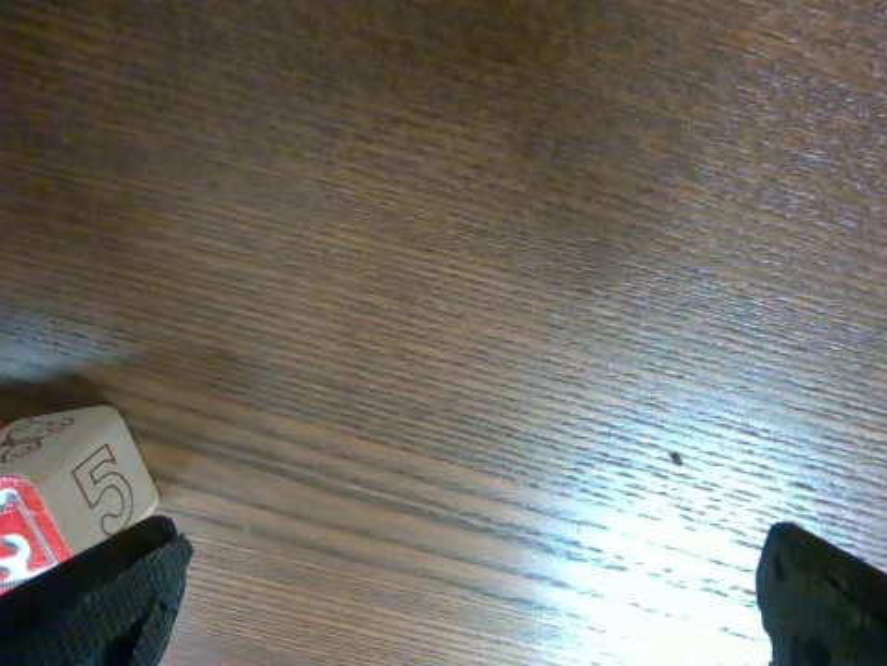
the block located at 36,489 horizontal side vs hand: Left
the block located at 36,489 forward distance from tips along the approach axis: 2.3 centimetres
